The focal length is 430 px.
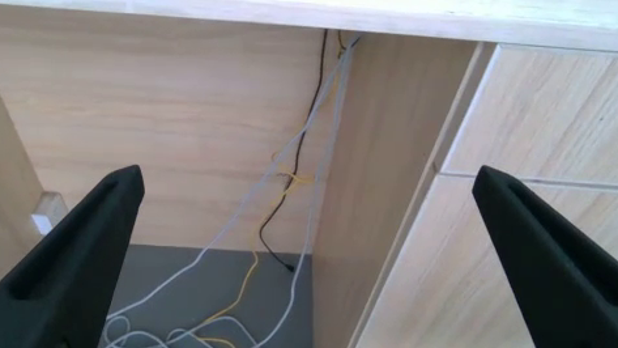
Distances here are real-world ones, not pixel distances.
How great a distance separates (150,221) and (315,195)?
0.496 m

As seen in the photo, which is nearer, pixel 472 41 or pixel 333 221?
pixel 472 41

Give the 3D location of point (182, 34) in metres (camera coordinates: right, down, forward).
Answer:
(-0.252, -0.276, 0.883)

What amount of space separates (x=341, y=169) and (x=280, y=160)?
0.721ft

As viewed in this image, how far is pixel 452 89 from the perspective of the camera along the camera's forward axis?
0.390 metres

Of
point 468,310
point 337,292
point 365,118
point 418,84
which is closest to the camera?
point 418,84

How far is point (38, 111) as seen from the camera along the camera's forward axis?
1.007m

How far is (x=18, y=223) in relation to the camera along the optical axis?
1.056 meters

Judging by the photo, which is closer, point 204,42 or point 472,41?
point 472,41

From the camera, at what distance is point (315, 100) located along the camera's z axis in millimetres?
976

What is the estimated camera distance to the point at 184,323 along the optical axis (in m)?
1.173

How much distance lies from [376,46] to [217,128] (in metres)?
0.470

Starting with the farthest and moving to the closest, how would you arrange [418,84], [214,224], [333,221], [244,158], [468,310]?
1. [214,224]
2. [244,158]
3. [333,221]
4. [468,310]
5. [418,84]

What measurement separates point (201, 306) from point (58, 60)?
2.340ft

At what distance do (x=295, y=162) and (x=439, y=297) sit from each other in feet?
1.947

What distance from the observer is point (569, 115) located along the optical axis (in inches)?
15.00

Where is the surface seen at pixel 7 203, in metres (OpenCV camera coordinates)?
(-0.710, 0.069, 1.004)

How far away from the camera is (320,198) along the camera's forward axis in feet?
3.874

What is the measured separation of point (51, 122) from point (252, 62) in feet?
1.690

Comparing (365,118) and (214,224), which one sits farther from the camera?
(214,224)

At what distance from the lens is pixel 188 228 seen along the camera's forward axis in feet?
4.229

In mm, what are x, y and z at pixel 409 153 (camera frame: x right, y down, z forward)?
(110, -22, 499)

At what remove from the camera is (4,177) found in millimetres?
996
